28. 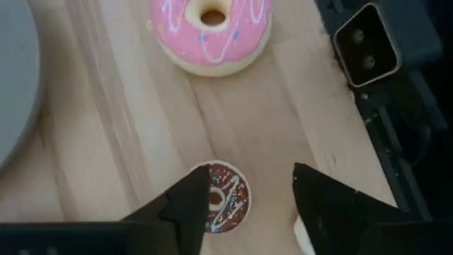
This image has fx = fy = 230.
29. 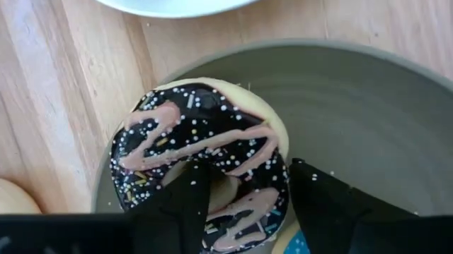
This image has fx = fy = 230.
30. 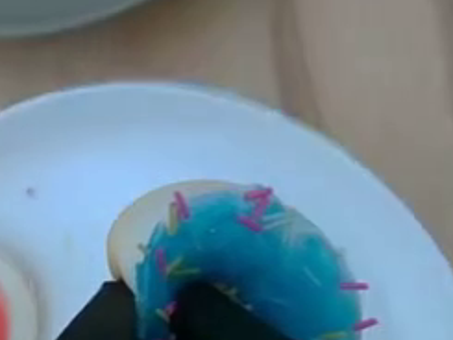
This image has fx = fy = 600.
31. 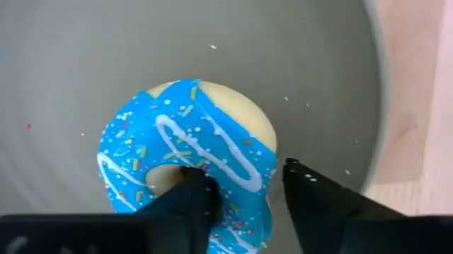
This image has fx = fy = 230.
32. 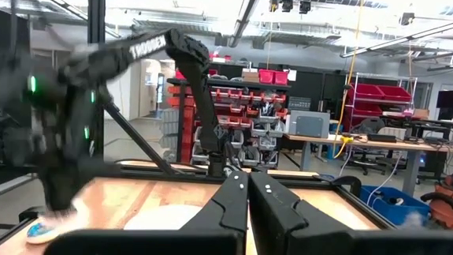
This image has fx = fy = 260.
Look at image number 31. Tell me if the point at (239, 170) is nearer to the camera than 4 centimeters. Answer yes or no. no
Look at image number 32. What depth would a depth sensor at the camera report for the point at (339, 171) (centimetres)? 318.9 centimeters
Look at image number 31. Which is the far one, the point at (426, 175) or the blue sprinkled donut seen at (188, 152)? the point at (426, 175)
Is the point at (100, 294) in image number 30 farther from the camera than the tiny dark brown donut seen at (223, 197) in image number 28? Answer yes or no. no
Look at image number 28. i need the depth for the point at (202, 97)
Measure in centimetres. 17.7 centimeters
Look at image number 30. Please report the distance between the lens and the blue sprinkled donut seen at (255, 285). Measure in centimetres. 10.4 centimeters
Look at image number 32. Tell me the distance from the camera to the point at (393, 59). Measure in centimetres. 490.2 centimeters
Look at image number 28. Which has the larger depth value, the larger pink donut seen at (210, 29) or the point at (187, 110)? the point at (187, 110)
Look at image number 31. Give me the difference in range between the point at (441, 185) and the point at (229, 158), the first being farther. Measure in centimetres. 3.6 centimeters
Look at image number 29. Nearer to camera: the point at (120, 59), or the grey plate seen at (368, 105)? the grey plate seen at (368, 105)
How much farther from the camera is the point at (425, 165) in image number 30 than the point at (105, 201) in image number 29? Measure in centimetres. 4.6 centimeters
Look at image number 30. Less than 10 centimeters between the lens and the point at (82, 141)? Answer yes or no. no
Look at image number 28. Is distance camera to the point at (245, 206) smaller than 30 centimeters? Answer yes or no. yes
